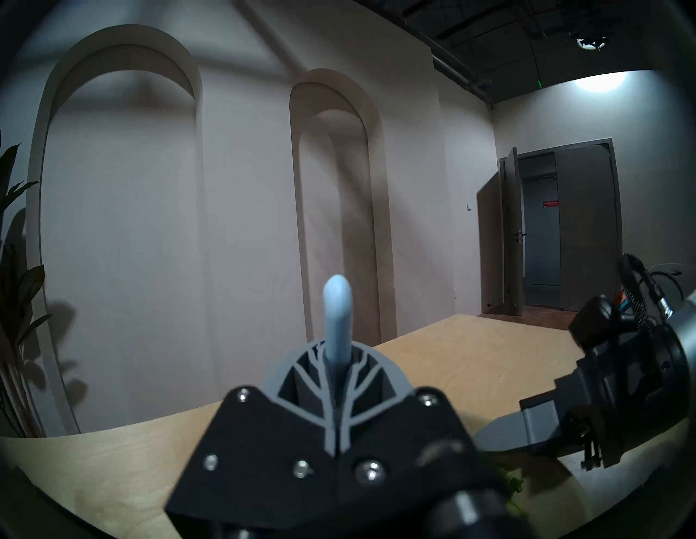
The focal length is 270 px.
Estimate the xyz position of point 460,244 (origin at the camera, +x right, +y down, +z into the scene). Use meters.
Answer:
(1.417, -0.281, 3.082)

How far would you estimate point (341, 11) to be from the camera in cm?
169.1

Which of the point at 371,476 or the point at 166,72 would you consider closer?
the point at 371,476

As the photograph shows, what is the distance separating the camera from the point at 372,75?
187.7cm

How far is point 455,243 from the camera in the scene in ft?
9.930

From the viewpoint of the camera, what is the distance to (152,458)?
264 millimetres

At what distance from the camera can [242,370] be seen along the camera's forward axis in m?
1.361

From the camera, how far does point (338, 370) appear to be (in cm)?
10.2

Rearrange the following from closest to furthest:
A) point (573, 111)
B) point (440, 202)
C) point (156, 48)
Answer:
1. point (156, 48)
2. point (440, 202)
3. point (573, 111)

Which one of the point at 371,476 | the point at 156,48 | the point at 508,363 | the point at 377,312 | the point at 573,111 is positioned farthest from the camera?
the point at 573,111

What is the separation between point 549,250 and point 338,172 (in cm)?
322.0

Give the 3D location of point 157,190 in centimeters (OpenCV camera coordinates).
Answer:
(-92.6, -38.7, 123.1)

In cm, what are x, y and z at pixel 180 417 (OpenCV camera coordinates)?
(-24.0, 22.5, 35.6)

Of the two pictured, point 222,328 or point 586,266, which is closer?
point 222,328

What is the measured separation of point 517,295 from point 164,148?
4242 mm

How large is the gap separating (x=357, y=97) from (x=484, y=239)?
2579 millimetres

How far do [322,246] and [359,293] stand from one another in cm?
49.1

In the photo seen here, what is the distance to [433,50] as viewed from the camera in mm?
2568

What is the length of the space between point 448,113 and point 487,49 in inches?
75.84

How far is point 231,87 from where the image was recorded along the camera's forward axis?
1.274 metres

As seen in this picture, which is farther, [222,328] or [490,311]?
[490,311]

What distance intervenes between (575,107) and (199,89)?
421.5cm

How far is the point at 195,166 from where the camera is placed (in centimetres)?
133.0
